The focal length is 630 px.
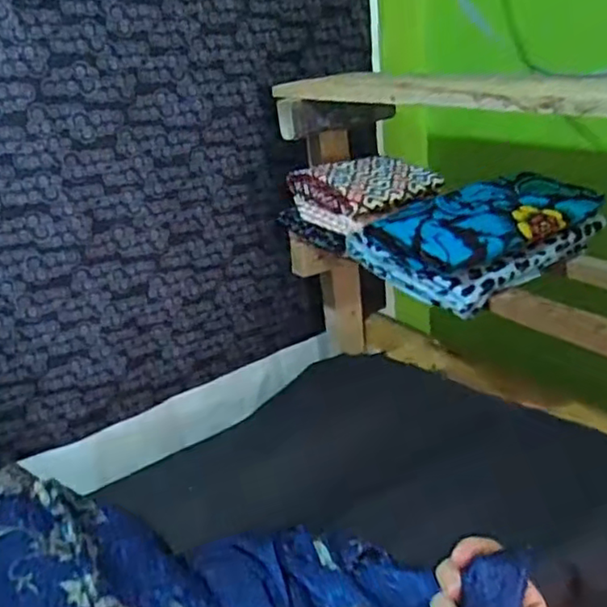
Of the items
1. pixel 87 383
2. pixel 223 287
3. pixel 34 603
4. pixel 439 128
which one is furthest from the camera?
pixel 439 128

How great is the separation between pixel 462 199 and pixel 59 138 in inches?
20.40

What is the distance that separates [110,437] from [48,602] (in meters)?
0.44

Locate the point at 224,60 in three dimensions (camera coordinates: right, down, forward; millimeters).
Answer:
(-114, -352, 916)

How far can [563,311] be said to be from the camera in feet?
2.12

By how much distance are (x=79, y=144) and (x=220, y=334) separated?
1.232 ft

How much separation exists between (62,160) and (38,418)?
36.6 centimetres

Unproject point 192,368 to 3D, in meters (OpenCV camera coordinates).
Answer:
(-0.182, 0.106, 1.034)

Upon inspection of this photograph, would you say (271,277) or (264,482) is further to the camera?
(271,277)

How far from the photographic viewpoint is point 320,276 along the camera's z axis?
1.09 meters

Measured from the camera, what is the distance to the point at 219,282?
1021mm

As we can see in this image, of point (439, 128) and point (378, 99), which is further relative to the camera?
point (439, 128)

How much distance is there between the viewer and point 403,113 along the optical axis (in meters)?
1.17

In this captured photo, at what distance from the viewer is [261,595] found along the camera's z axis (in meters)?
0.57

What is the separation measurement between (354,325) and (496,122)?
1.387ft

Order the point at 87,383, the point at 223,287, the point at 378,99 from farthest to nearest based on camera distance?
1. the point at 223,287
2. the point at 87,383
3. the point at 378,99

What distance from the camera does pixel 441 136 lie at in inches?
45.67

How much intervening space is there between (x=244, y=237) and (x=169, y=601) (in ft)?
1.91

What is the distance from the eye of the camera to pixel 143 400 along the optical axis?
99.7 cm

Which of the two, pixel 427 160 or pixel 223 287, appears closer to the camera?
pixel 223 287

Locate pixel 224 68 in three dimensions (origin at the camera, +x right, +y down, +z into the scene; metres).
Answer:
(-0.114, -0.342, 0.919)

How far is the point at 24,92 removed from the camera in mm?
773

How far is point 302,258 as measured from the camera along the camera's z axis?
96.1 cm
